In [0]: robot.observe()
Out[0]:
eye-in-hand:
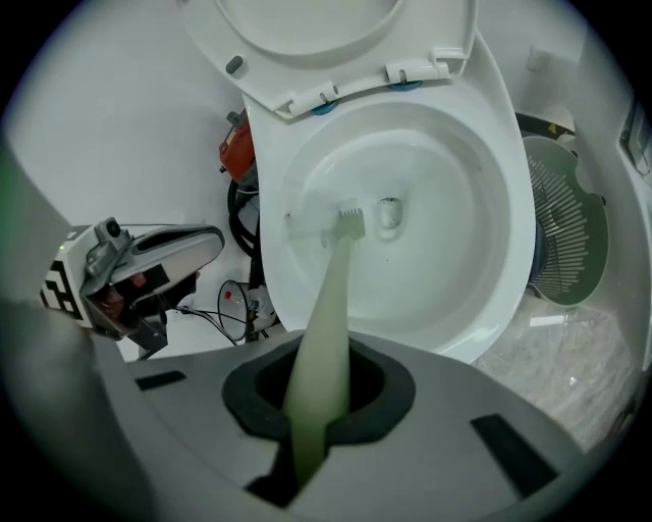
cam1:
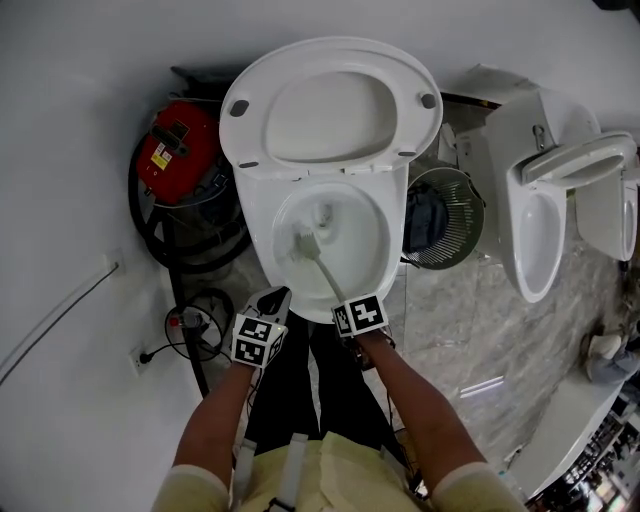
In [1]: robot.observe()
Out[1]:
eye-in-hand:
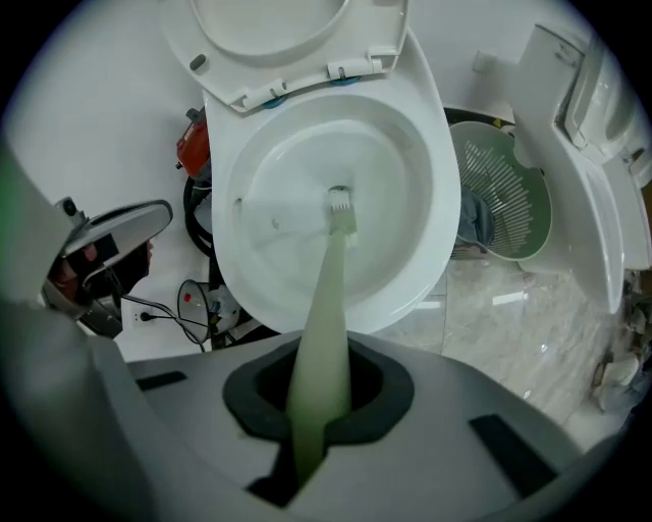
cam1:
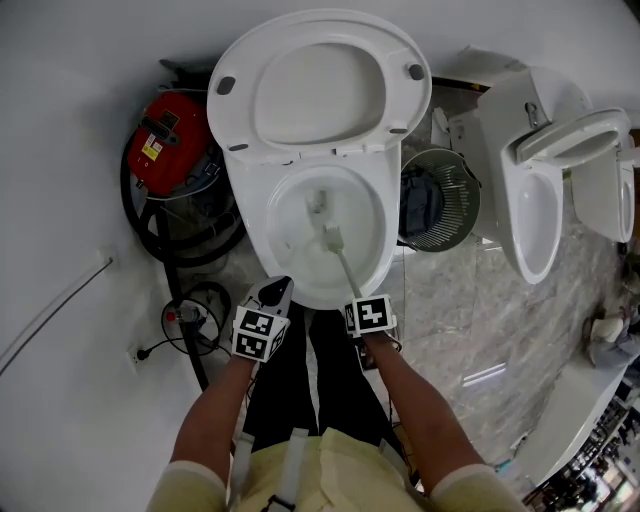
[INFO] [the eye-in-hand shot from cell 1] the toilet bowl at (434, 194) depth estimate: 14.1 centimeters
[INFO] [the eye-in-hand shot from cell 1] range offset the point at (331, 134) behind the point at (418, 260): 12.9 centimeters
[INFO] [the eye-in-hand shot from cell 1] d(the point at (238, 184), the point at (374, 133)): 27.6 centimeters
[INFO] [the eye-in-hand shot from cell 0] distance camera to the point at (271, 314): 60.4 centimeters
